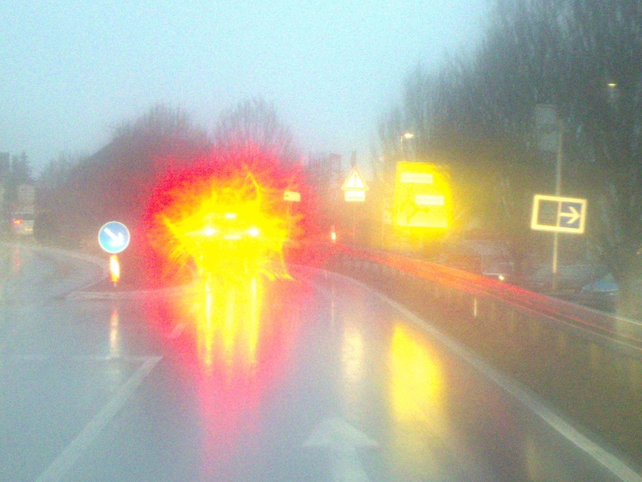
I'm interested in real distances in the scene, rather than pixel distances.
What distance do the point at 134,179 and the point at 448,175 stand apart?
1497cm

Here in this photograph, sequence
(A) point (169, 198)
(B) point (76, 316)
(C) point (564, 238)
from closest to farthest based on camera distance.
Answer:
(C) point (564, 238) < (B) point (76, 316) < (A) point (169, 198)

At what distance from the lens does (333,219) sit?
53.5 meters

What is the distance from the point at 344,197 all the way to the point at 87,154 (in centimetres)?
2098

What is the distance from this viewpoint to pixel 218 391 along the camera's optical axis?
33348 mm

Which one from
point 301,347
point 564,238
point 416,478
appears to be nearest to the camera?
point 564,238

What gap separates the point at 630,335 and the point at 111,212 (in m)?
21.4

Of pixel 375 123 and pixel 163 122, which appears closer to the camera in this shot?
pixel 163 122

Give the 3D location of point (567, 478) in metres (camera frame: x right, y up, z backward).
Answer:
(3.43, -3.28, -24.36)

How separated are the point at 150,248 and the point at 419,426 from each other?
1500cm

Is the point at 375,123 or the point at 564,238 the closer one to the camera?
the point at 564,238

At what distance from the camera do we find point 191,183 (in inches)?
1314

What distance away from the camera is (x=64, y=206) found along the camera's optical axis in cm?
3319

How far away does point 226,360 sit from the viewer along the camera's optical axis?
33.6 metres

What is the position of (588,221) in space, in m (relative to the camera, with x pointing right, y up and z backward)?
(3.73, 0.28, -24.41)

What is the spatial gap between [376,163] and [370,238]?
7475 millimetres

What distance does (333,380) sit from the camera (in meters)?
53.5

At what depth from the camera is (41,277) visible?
33145 millimetres

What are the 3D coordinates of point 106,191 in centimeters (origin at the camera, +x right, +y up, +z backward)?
(-408, 94, -3331)

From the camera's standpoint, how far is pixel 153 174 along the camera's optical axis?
1318 inches

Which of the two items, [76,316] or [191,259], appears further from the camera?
[191,259]

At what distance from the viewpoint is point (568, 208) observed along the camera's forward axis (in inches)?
959

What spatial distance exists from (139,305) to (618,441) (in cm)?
2119
